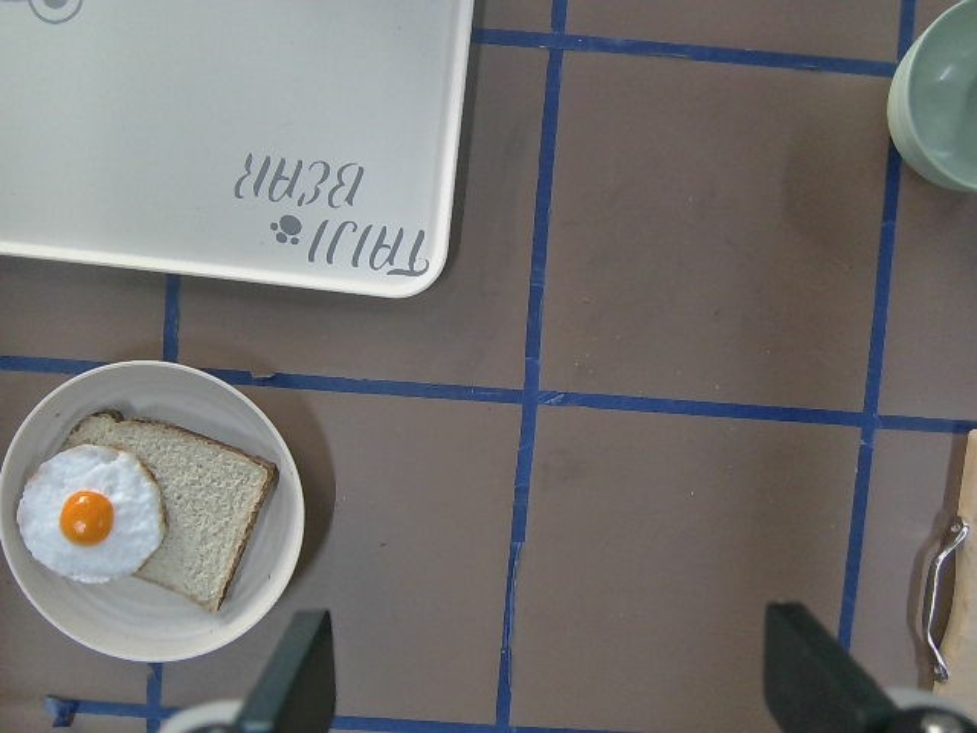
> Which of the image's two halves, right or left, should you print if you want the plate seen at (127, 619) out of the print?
Right.
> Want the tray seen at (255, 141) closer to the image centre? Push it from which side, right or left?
Left.
